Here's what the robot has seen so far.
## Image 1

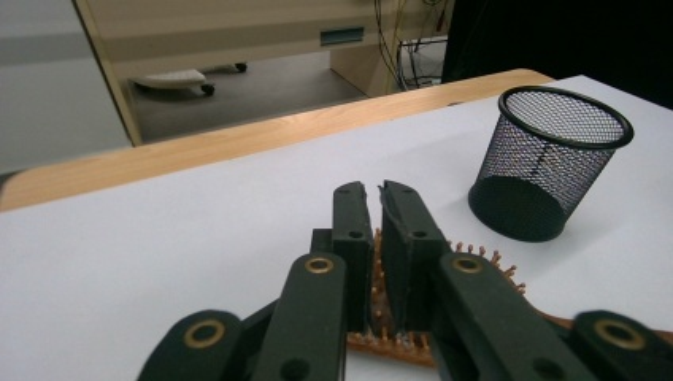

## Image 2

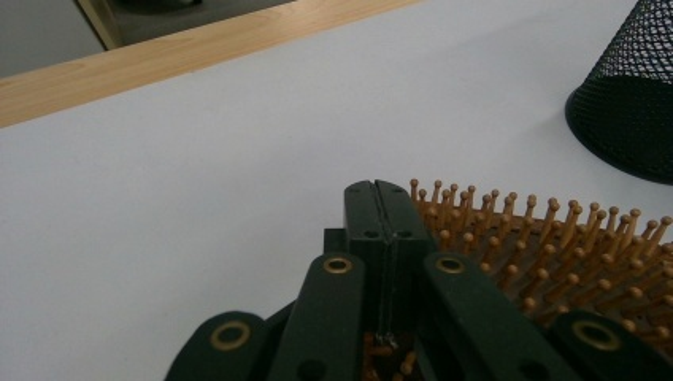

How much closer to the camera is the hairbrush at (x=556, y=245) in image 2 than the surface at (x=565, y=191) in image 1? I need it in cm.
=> 13.8 centimeters.
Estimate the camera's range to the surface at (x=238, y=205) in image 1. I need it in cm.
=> 30.0 centimeters.
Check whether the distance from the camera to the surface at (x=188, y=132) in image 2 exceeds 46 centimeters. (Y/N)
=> N.
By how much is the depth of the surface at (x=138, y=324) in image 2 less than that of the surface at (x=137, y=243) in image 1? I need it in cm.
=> 12.7 centimeters.
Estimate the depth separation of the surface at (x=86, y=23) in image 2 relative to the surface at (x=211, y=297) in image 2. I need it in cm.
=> 88.7 centimeters.
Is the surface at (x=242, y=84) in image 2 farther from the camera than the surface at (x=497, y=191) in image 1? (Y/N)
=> N.
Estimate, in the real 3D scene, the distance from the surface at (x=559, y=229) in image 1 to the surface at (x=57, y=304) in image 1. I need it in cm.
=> 37.4 centimeters.
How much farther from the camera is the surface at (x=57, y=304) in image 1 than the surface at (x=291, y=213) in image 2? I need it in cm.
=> 5.7 centimeters.
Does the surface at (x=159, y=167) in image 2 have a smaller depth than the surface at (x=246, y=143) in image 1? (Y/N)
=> Y.
